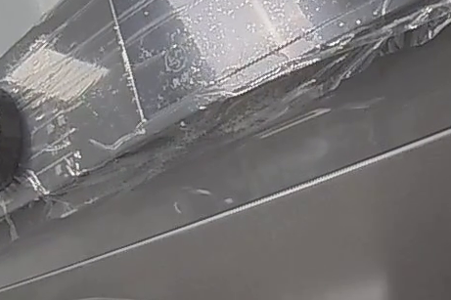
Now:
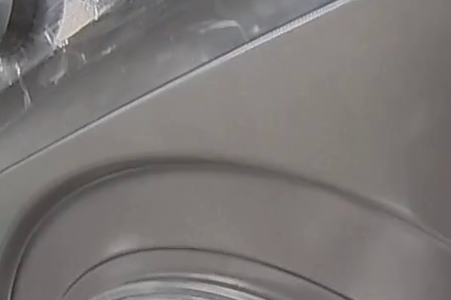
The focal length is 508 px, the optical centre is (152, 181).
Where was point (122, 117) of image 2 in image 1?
[106, 263]
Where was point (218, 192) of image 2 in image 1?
out of view
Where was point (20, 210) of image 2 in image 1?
out of view
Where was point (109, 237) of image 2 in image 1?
out of view
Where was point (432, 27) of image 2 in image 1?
[392, 212]
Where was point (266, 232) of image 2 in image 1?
out of view
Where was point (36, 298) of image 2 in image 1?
out of view
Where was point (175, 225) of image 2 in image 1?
out of view
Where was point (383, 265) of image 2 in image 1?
out of view
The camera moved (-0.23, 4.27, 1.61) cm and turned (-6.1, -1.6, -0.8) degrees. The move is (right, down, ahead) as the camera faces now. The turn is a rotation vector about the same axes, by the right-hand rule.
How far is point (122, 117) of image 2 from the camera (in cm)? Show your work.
In image 1: (106, 263)
Lens distortion: small
Corrected for the turn = (106, 263) rotated by (6.1, 1.6, 0.8) degrees = (120, 208)
Disparity in y = 208 - 117 = 91 px
Pixels from centre = 208 - 181 = 27 px
Depth = (focal length * move down - pixels from centre * move ahead) / disparity = (508 * 4.27 - 27 * 1.61) / 91 = (2169.16 - 43.47) / 91 = 2125.69 / 91 = 23.4 cm
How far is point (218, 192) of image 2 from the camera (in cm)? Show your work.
In image 1: out of view, so can't triangulate
Depth ~ 22.3 cm
